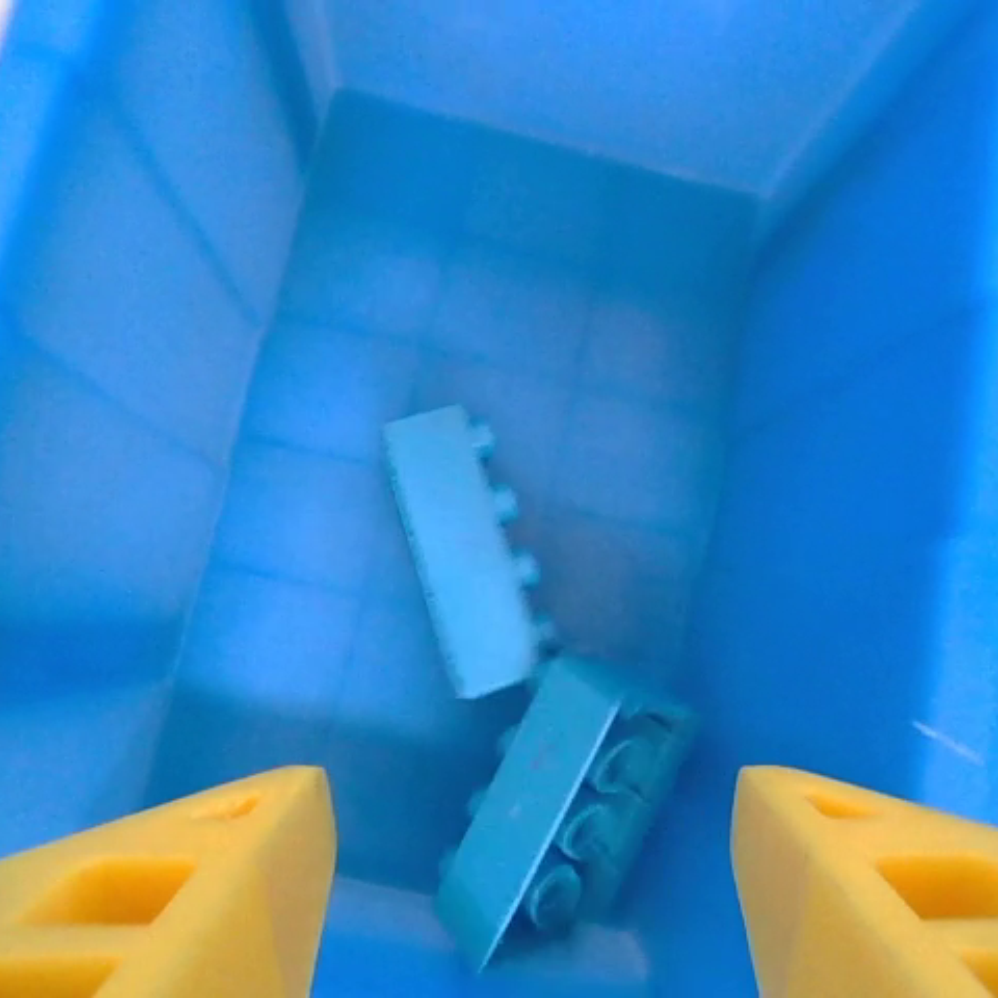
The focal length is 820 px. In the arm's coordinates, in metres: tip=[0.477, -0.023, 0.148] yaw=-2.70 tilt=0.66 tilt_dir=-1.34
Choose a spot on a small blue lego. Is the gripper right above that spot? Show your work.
Small blue lego: pixel (595, 749)
Spot straight below the gripper: (460, 726)
Offset right in the picture ≈ 0.024 m
Offset up in the picture ≈ -0.001 m
Picture right, in the arm's axes = (cos(yaw), sin(yaw)) = (cos(-2.70), sin(-2.70)) = (-0.904, -0.427)
Picture up, in the arm's axes = (-sin(yaw), cos(yaw)) = (0.427, -0.904)
Move = offset right × picture right + offset up × picture up = 0.024 × (-0.904, -0.427) + (-0.001) × (0.427, -0.904) = (-0.022, -0.009) m
New position = tip + move = (0.477, -0.023) + (-0.022, -0.009) = (0.455, -0.032) m
Length of the move = √((-0.022)² + (-0.009)²) = 0.024 m
Lined up (within 0.02 m)? 0.024 ≥ 0.02, so no
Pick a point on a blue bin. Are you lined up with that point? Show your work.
Blue bin: pixel (822, 348)
Spot straight below the gripper: (460, 726)
Offset right in the picture ≈ 0.071 m
Offset up in the picture ≈ 0.080 m
Picture right, in the arm's axes = (cos(yaw), sin(yaw)) = (cos(-2.70), sin(-2.70)) = (-0.904, -0.427)
Picture up, in the arm's axes = (-sin(yaw), cos(yaw)) = (0.427, -0.904)
Move = offset right × picture right + offset up × picture up = 0.071 × (-0.904, -0.427) + 0.080 × (0.427, -0.904) = (-0.030, -0.103) m
New position = tip + move = (0.477, -0.023) + (-0.030, -0.103) = (0.447, -0.126) m
Length of the move = √((-0.030)² + (-0.103)²) = 0.107 m
Lined up (within 0.02 m)? 0.107 ≥ 0.02, so no
